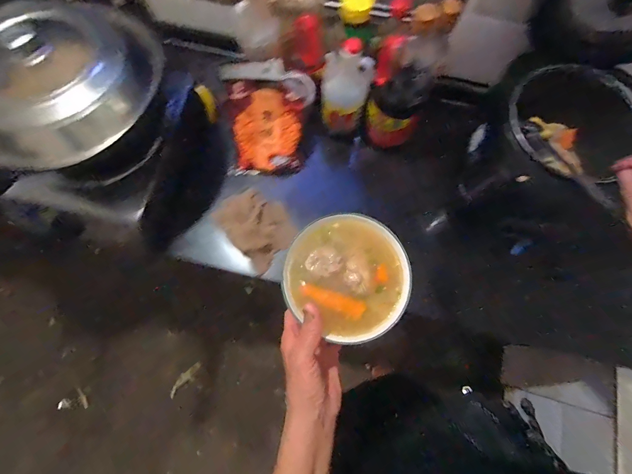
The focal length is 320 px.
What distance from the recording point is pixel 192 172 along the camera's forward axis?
678mm

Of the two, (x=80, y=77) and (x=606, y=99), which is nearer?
(x=80, y=77)

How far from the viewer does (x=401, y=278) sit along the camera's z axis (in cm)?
35.6

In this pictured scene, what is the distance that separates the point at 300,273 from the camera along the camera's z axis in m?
0.366

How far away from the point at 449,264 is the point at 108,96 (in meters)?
0.738

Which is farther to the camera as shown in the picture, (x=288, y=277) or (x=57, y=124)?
(x=57, y=124)

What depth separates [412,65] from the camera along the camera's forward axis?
60.6 centimetres

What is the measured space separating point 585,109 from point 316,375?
72.0 cm

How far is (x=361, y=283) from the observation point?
363mm

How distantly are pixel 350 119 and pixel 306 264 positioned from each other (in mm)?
448

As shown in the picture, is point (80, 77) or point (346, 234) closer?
point (346, 234)

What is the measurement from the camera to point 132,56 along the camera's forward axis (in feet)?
1.867

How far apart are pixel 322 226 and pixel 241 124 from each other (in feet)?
1.194

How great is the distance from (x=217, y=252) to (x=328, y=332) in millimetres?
414

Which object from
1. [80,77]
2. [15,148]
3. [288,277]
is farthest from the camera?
[80,77]

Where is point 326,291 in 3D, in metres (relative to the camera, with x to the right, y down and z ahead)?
(0.012, 0.062, 0.363)

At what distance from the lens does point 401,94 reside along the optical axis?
631mm

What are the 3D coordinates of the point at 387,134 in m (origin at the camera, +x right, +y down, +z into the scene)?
(0.155, -0.223, 0.699)

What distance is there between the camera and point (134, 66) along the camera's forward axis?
0.575 meters

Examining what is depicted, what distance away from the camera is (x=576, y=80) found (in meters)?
0.605

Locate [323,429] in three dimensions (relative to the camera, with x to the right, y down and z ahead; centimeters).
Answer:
(0.7, 19.2, 31.8)

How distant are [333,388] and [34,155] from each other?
0.555 m

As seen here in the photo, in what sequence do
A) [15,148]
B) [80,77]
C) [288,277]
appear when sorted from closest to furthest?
[288,277] < [15,148] < [80,77]
